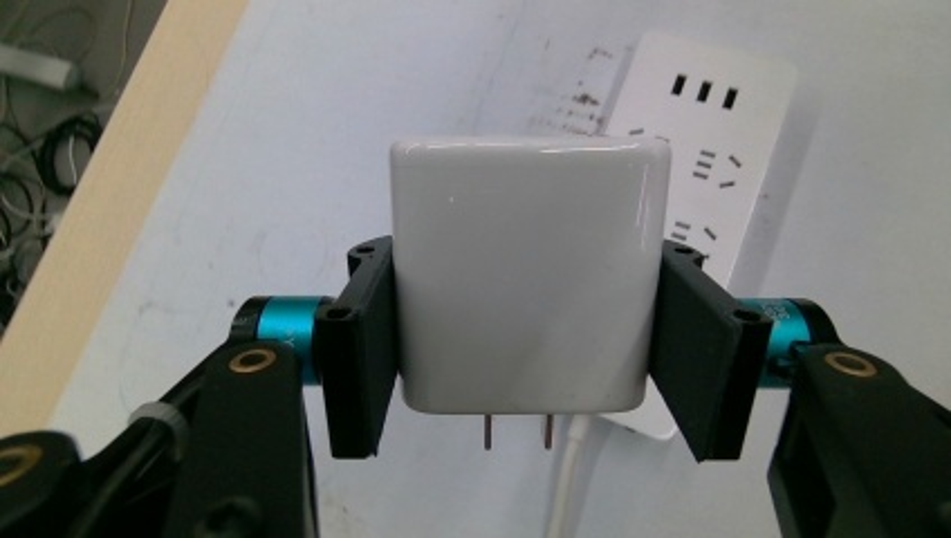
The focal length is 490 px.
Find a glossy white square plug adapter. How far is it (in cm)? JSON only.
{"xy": [530, 214], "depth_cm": 8.5}
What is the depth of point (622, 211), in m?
0.085
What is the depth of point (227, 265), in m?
0.328
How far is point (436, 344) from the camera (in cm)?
9.2
